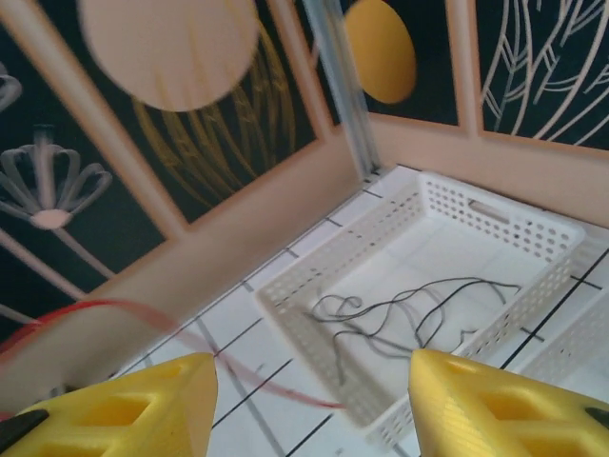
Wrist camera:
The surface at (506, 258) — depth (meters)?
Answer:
0.511 m
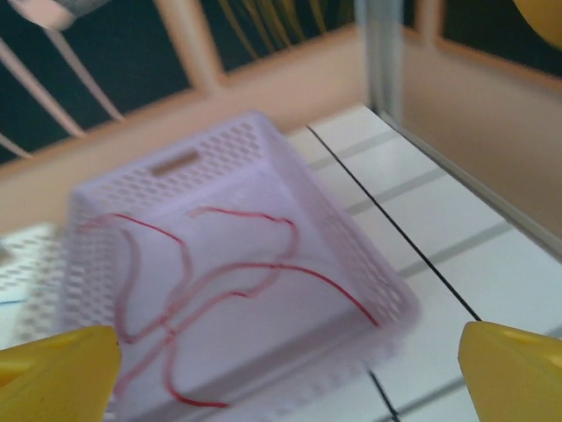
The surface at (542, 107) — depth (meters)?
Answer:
0.326 m
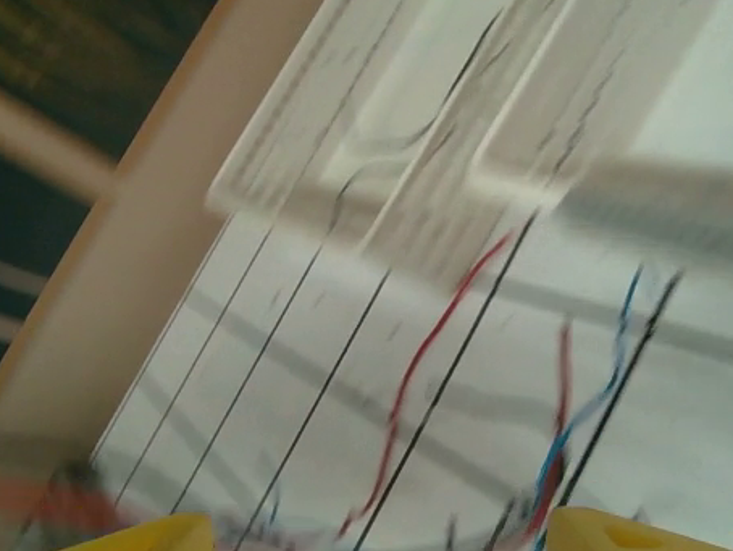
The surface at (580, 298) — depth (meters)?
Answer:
0.326 m
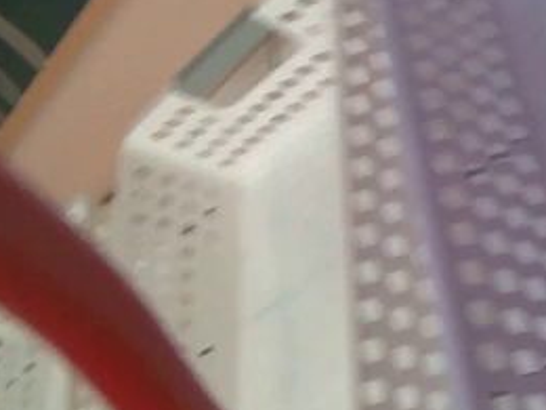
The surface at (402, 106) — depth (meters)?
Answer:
0.293 m
